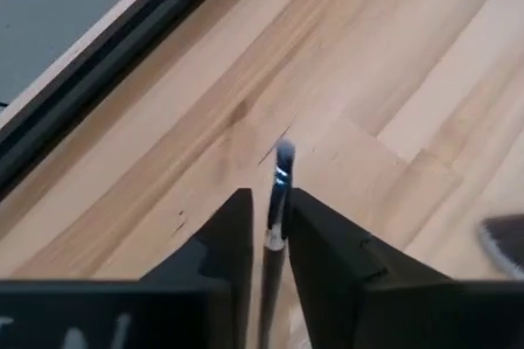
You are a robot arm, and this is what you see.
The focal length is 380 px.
fingertip advance needed to reach the thin makeup brush @ (270, 283) = 6 cm
Own-frame vertical TCP shift toward the thin makeup brush @ (270, 283) = down
